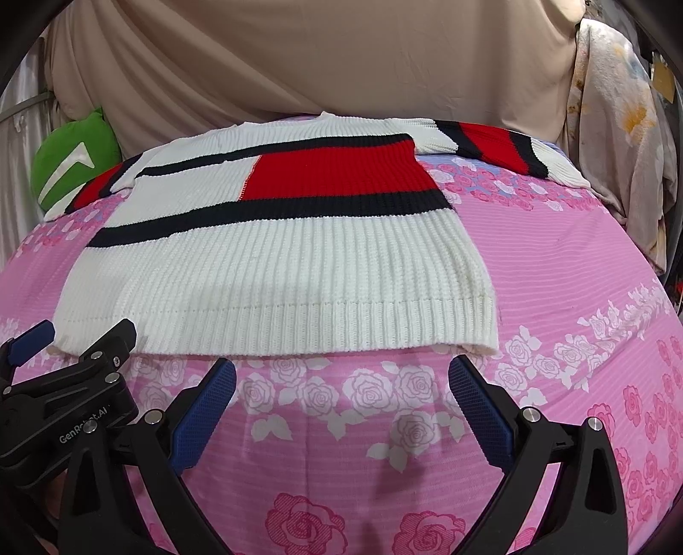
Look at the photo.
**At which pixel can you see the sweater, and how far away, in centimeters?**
(299, 265), 20 centimetres

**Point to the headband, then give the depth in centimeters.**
I don't see the headband anywhere in the frame.

